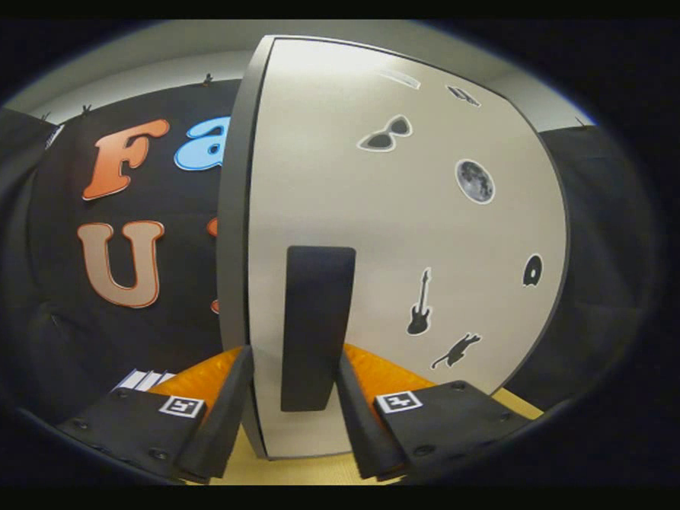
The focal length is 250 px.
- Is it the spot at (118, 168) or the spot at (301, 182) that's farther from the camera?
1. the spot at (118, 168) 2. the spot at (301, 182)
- 1
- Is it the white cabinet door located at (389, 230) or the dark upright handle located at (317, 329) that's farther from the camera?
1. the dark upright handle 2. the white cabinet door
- 2
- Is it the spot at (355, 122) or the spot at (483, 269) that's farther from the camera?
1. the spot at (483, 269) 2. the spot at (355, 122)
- 1
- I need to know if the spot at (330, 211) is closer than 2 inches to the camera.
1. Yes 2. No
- 2
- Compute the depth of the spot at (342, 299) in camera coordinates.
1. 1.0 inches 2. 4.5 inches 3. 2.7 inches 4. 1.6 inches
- 2
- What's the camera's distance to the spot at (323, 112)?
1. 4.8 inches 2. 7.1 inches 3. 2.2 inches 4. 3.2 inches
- 1
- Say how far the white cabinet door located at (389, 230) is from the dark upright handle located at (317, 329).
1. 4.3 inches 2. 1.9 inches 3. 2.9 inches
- 3
